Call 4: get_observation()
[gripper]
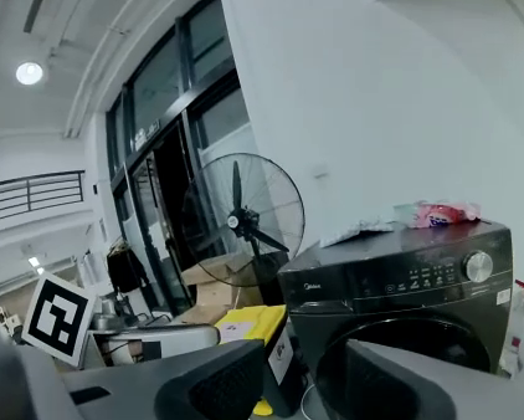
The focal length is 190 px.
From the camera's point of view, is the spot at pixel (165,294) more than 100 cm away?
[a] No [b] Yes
b
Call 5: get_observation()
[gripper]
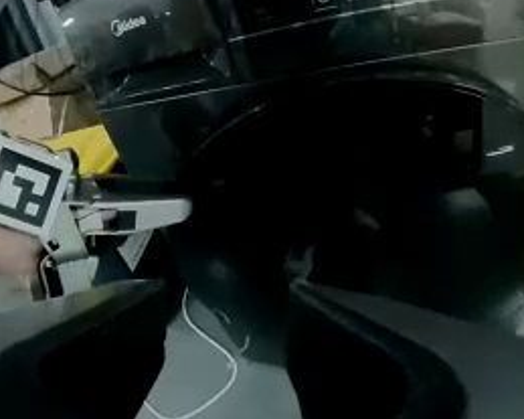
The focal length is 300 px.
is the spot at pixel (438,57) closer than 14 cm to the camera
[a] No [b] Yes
a
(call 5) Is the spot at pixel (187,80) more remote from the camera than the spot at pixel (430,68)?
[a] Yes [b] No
a
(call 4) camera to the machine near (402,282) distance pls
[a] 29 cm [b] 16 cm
a
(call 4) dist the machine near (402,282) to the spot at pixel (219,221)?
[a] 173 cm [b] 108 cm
b
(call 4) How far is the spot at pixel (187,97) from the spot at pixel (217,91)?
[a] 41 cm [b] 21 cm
a
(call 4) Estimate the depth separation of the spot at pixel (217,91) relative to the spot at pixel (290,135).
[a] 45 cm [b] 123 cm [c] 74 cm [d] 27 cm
c
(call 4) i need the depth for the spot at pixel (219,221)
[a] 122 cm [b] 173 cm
a
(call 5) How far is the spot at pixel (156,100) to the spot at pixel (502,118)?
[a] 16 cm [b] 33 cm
b
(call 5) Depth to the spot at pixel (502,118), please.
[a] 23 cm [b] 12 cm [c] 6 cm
a
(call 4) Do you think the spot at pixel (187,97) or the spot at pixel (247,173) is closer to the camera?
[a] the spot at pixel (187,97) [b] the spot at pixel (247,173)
b
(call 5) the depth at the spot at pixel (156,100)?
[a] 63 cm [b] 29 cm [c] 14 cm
b
